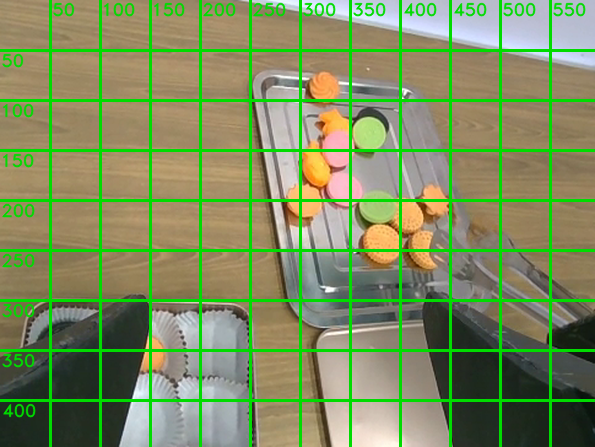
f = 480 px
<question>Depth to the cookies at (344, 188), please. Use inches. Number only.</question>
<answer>22.5</answer>
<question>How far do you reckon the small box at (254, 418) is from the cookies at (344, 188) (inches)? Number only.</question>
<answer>11.2</answer>
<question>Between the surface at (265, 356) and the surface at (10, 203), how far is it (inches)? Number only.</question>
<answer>11.1</answer>
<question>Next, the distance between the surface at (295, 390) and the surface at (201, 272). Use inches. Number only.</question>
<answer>5.8</answer>
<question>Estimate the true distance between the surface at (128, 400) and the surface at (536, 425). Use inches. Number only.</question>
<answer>4.0</answer>
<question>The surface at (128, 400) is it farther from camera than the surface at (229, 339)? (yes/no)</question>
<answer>no</answer>
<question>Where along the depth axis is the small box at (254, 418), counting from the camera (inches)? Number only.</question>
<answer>15.5</answer>
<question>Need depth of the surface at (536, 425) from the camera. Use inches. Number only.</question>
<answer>3.1</answer>
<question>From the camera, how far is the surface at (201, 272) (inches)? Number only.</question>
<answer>18.6</answer>
